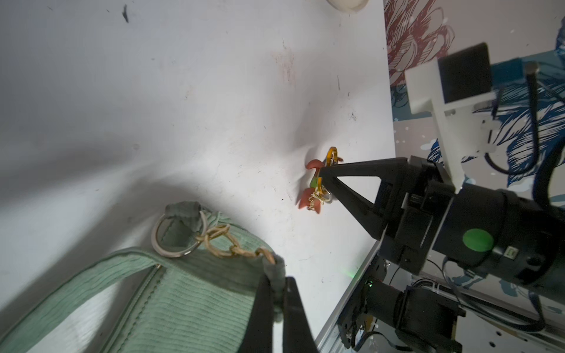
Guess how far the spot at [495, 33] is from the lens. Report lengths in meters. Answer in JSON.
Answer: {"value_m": 0.376}
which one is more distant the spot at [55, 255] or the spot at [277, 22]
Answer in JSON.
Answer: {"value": "spot at [277, 22]"}
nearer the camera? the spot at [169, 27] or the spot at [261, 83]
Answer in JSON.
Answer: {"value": "spot at [169, 27]"}
